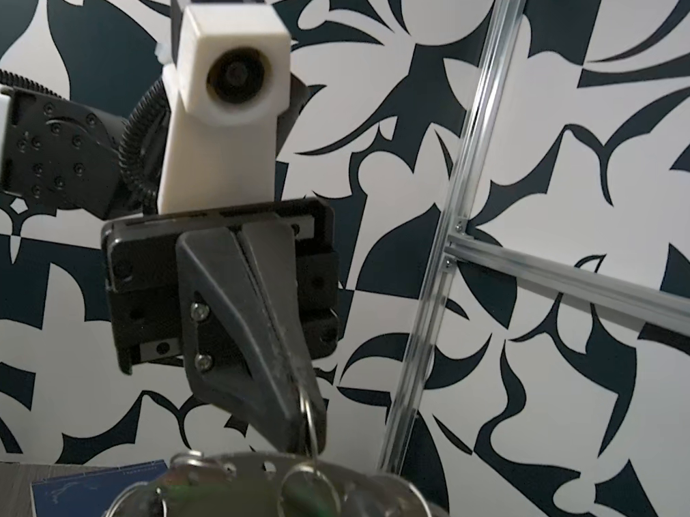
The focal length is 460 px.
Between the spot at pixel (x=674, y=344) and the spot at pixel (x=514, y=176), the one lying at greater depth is the spot at pixel (x=514, y=176).
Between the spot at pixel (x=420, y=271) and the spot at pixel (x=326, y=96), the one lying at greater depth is the spot at pixel (x=420, y=271).
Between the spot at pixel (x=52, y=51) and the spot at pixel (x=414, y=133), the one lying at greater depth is the spot at pixel (x=414, y=133).
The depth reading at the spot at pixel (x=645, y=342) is 22.5 inches.
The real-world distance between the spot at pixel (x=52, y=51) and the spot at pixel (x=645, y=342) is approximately 30.9 inches.
